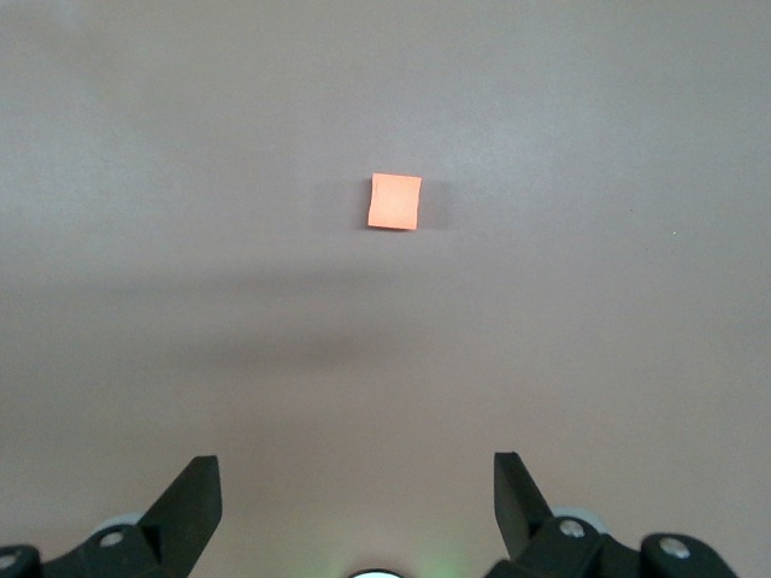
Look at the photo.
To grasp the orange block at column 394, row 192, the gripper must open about 0.056 m.
